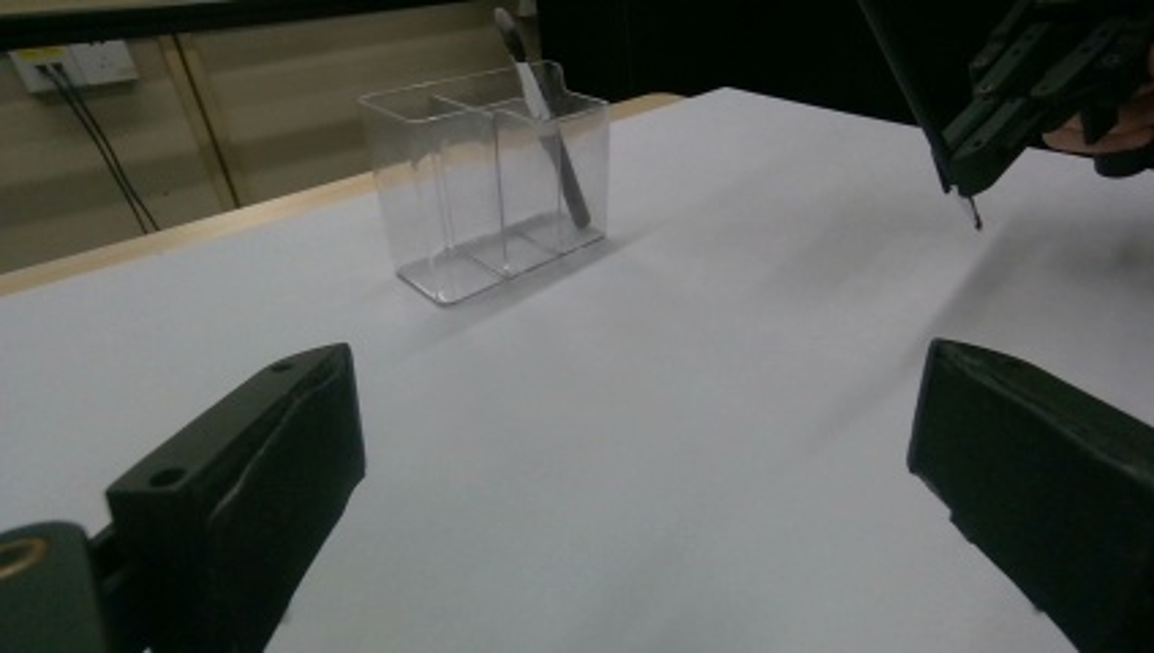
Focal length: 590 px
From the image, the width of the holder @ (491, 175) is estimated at 13.0 cm.
